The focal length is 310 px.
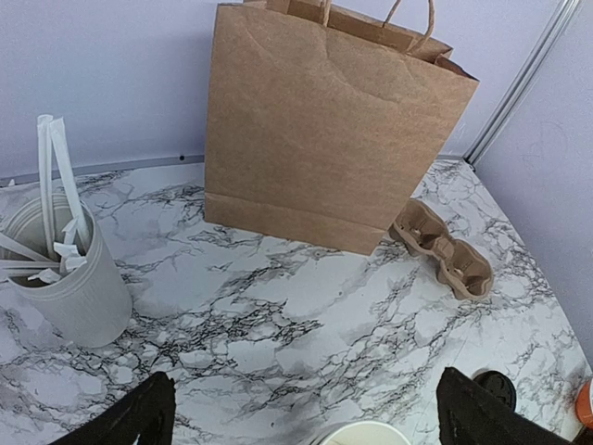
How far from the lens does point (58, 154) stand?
0.21m

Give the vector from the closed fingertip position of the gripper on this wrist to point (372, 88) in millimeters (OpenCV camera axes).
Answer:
(62, -179, 165)

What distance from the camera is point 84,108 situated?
395 mm

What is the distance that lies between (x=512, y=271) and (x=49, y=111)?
0.91 metres

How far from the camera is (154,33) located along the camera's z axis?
1.154 ft

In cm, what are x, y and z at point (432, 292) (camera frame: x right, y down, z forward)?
(20.9, 10.3, 46.7)

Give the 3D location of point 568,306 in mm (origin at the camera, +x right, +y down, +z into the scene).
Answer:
(631, 184, 540)

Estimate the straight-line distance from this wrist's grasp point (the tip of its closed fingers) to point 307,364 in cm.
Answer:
28.7

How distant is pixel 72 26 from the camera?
0.29 m

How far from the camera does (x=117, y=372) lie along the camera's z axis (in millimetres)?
291

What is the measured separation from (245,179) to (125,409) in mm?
329

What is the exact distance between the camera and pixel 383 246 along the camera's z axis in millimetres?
503

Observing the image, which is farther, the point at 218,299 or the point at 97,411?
the point at 218,299

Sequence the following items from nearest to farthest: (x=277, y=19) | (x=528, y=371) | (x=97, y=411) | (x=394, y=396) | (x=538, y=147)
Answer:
(x=277, y=19) → (x=97, y=411) → (x=394, y=396) → (x=528, y=371) → (x=538, y=147)

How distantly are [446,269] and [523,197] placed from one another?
1.435 ft

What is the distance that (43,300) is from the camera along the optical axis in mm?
197

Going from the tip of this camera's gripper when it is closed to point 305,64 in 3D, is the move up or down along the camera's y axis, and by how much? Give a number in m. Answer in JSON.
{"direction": "up", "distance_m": 0.197}

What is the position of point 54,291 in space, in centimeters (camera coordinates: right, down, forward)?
(-20.1, 5.1, 19.6)

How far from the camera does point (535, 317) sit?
1.589 ft

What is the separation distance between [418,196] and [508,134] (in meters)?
0.37

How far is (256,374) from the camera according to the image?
336 mm

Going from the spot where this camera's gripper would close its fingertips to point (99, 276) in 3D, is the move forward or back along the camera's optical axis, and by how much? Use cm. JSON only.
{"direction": "forward", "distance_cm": 15.0}

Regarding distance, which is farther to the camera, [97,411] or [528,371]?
[528,371]

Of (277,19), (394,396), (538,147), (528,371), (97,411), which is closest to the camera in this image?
(277,19)

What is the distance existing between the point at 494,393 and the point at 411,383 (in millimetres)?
137

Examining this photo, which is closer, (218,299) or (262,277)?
(218,299)
